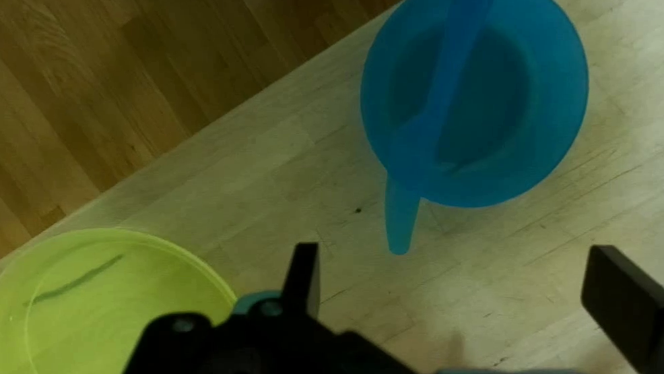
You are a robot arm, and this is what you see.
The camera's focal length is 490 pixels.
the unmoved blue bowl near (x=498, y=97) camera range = 29.7 cm.
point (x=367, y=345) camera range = 9.4 cm.
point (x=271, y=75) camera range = 117.8 cm.
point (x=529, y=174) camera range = 26.9 cm.
